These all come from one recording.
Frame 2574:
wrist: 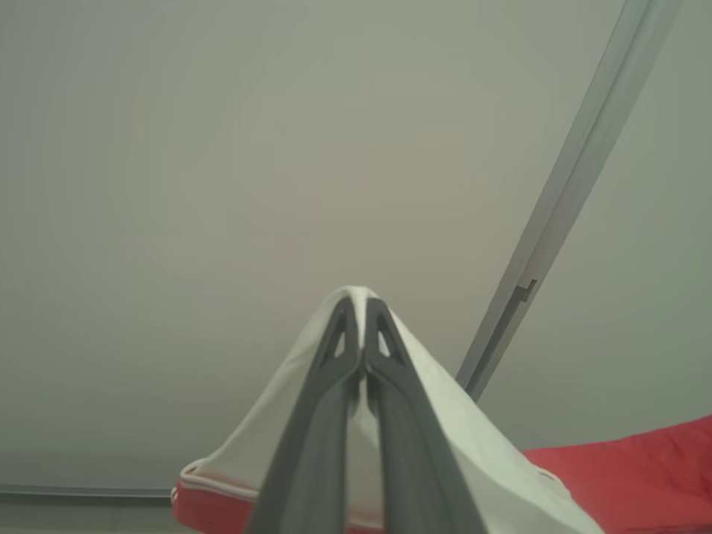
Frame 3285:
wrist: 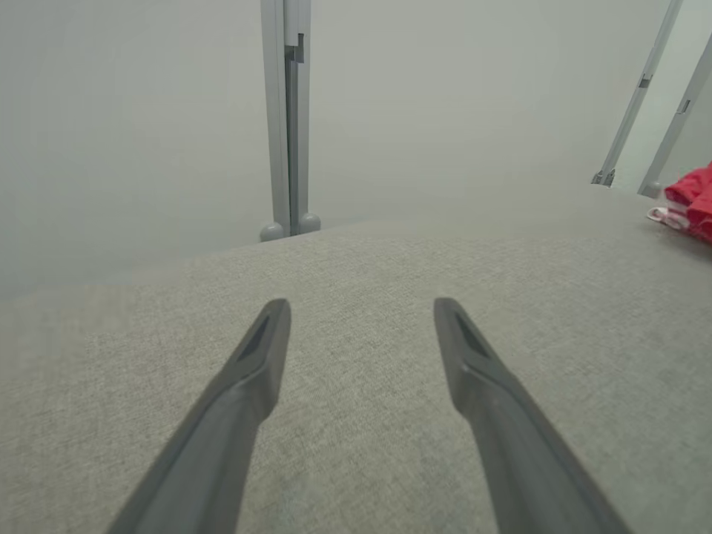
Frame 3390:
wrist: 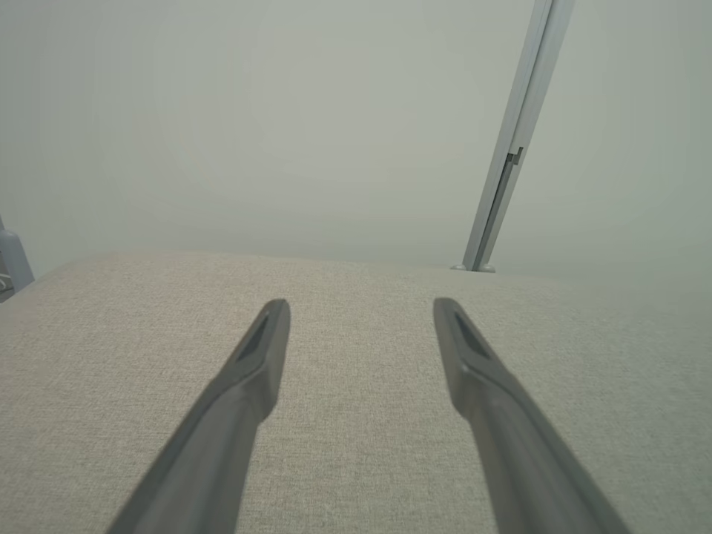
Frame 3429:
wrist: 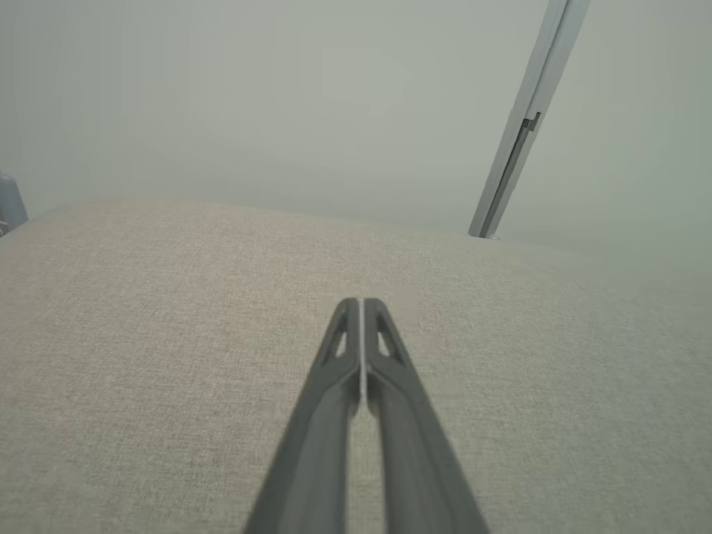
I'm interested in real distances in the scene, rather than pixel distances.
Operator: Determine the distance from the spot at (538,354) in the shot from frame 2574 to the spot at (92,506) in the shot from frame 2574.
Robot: 66.2cm
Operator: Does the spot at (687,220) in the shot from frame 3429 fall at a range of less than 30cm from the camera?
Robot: no
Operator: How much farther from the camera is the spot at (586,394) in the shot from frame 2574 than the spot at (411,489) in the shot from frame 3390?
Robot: 39.6cm
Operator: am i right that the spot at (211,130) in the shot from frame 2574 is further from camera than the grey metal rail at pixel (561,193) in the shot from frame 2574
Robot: no
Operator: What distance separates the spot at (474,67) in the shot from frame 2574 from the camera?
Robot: 36.8cm
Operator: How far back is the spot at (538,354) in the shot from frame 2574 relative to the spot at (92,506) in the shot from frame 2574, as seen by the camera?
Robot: 11.3cm
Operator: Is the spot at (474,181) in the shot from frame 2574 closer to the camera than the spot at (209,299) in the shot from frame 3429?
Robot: no
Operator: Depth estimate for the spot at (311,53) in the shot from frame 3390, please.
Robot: 64.0cm
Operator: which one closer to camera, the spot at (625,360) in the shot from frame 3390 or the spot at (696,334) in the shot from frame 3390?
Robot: the spot at (625,360) in the shot from frame 3390
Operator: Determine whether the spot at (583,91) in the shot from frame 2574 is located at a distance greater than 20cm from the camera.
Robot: yes
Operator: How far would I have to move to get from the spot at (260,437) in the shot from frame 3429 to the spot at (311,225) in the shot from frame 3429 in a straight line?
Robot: 29.7cm
